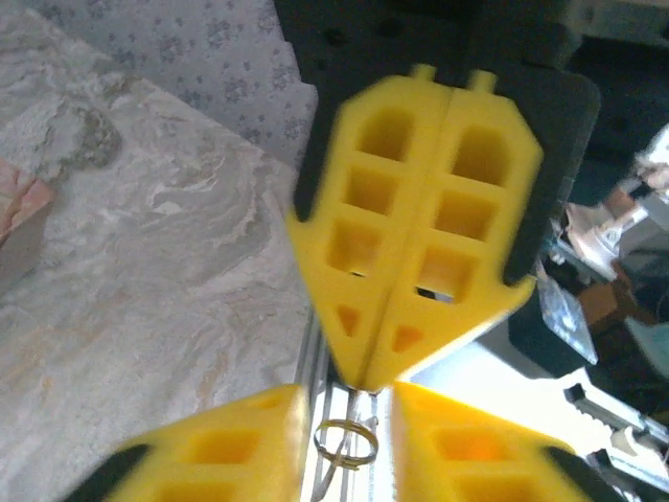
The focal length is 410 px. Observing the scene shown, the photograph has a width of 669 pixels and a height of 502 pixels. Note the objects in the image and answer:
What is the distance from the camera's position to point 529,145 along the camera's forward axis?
7.6 centimetres

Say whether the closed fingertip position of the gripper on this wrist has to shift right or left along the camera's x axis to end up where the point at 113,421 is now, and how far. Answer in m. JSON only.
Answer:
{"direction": "left", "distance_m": 0.178}

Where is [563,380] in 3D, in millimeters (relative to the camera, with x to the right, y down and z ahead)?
(424, 243, 769)

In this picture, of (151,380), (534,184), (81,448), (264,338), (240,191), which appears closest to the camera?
(534,184)

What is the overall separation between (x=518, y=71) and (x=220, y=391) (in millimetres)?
375

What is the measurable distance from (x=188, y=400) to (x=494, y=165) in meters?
0.356

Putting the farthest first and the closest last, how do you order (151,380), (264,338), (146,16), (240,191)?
1. (146,16)
2. (240,191)
3. (264,338)
4. (151,380)

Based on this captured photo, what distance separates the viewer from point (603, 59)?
0.096m

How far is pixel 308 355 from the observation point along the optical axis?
465 mm

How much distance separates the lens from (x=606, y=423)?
77.2cm

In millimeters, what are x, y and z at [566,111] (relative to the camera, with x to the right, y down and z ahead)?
(41, -26, 74)

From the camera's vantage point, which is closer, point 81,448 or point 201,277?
point 81,448

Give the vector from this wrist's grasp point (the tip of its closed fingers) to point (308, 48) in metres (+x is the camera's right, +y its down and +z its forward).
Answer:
(-0.010, -0.090, 0.017)

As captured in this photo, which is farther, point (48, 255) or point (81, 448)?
point (48, 255)

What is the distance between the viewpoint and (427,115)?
0.261ft

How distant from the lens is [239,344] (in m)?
0.424

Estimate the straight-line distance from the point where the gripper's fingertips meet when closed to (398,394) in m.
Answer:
0.016

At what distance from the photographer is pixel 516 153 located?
7.6 centimetres

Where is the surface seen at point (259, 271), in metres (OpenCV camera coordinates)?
(-0.098, 0.024, 0.502)

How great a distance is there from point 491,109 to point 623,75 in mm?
47

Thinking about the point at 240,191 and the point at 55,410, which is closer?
the point at 55,410

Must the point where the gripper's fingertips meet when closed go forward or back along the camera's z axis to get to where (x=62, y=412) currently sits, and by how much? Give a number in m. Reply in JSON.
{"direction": "forward", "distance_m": 0.209}

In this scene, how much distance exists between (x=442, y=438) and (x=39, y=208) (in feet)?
1.111

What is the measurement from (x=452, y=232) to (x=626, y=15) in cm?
5.9

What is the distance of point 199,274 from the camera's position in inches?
17.73

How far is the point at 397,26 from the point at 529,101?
3.2 centimetres

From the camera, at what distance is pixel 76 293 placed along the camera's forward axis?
14.27 inches
